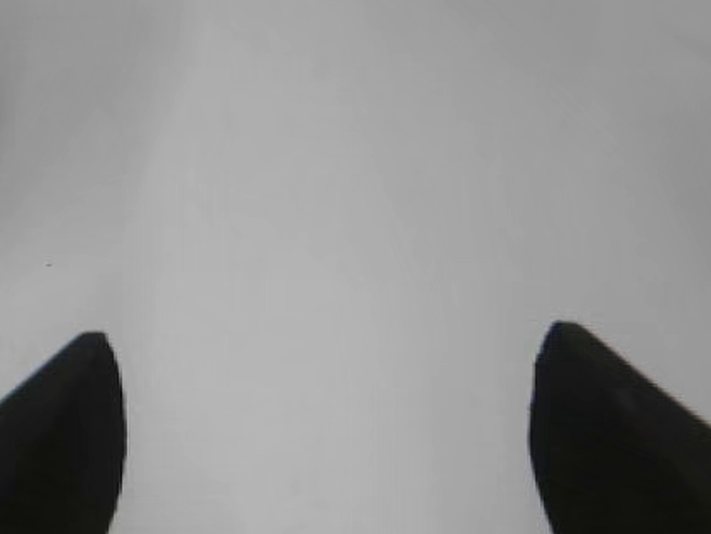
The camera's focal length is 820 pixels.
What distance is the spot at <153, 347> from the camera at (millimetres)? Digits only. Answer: 352
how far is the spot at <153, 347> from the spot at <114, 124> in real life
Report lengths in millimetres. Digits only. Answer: 124
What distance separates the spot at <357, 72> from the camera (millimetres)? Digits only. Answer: 428
